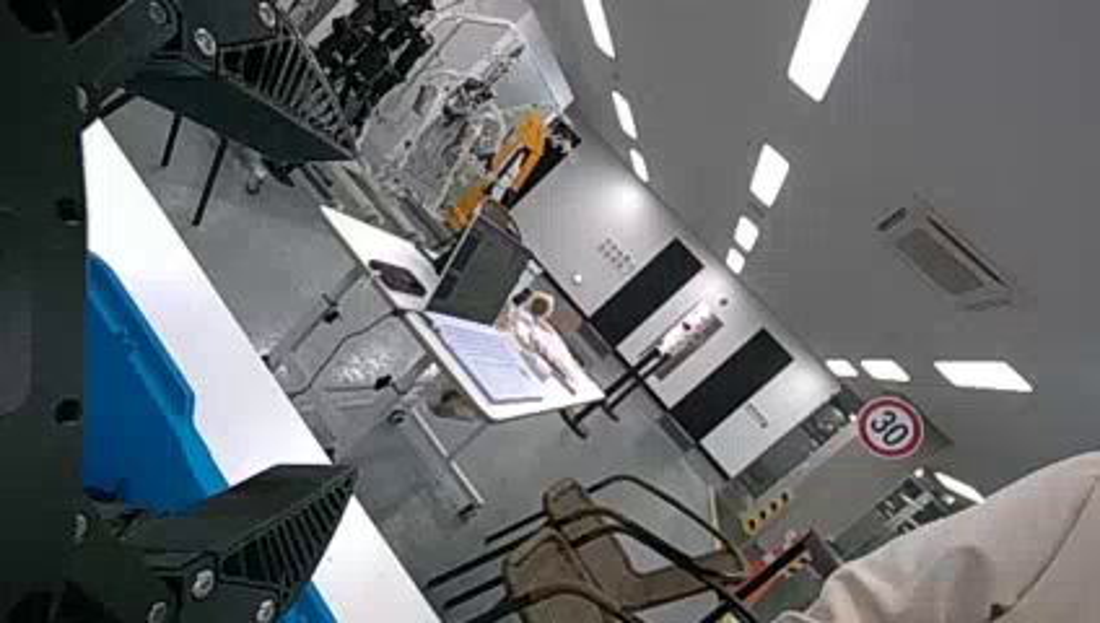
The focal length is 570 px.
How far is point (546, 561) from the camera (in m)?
1.430
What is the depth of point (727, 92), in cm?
447.2
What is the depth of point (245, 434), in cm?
42.3
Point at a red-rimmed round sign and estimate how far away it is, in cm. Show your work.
Location: (891, 421)
Endpoints: (860, 428), (922, 428)
Span in pixels = 922 - 860 = 62 px
Actual span: about 44.6 cm
Distance from the camera = focal length * actual span / span in pixels = 570 * 44.6 / 62 = 410.0 cm
